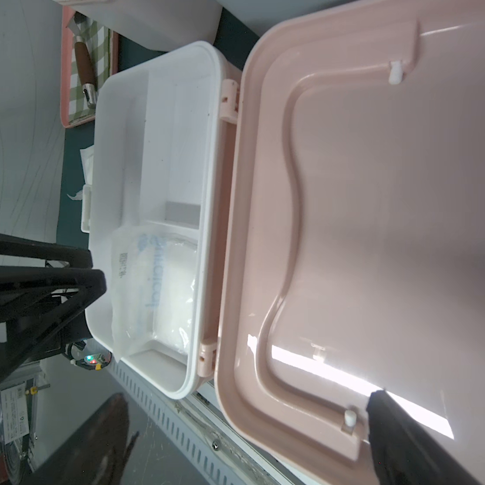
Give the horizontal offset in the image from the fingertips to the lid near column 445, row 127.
9.4 centimetres right

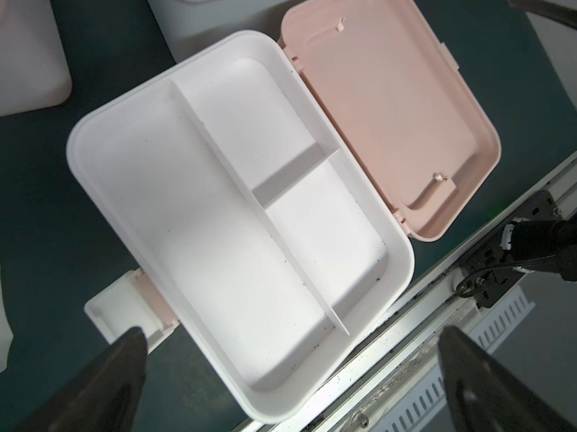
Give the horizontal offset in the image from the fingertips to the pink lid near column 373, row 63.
7.8 centimetres right

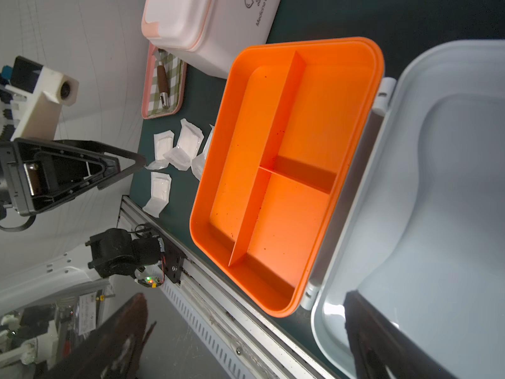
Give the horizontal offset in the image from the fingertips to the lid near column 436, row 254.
13.5 centimetres right

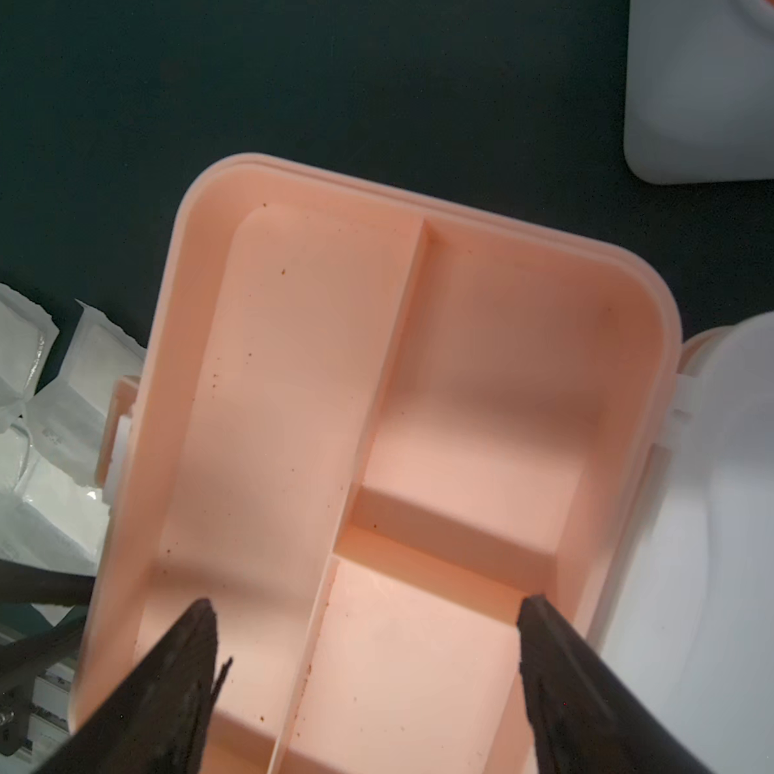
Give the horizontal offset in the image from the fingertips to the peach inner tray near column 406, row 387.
1.8 centimetres right

